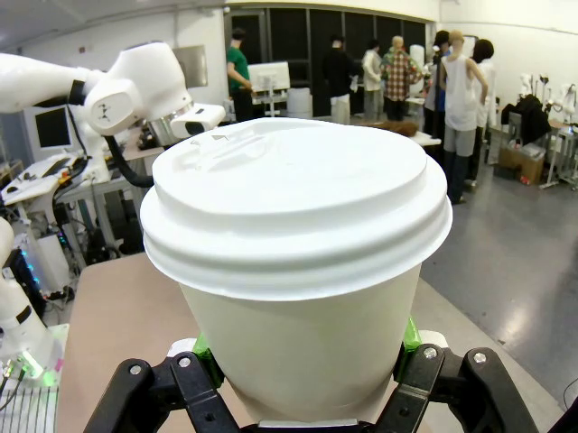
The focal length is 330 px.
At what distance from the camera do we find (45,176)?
1986mm

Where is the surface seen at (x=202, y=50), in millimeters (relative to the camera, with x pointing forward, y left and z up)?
(5423, 1627, 3261)

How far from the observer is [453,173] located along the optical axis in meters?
2.93

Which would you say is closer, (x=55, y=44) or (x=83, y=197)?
(x=83, y=197)

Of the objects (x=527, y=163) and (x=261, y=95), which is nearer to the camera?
(x=527, y=163)

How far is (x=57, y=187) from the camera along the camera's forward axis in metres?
1.83

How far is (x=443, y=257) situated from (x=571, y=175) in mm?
3126

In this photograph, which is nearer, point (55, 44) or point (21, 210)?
point (21, 210)

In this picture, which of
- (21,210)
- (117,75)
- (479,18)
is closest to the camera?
(117,75)

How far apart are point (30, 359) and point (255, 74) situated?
4.82 metres

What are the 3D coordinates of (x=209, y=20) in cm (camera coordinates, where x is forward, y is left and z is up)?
(520.5, 150.6, 381.5)

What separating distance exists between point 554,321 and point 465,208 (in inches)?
61.76

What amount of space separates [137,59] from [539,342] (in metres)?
2.18

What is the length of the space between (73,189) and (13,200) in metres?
0.46

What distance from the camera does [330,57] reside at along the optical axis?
406.2cm

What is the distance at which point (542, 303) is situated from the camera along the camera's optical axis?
1.69m

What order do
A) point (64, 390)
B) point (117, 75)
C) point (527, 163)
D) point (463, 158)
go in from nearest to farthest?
point (117, 75)
point (64, 390)
point (463, 158)
point (527, 163)

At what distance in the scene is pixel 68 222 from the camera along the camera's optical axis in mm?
1872

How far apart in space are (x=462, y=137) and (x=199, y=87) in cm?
485.8

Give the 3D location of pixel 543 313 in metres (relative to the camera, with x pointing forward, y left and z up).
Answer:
(1.613, -1.640, -0.580)

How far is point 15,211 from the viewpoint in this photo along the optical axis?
5.800ft

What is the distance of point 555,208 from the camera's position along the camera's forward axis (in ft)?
9.22

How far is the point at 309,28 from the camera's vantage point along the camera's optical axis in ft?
19.12
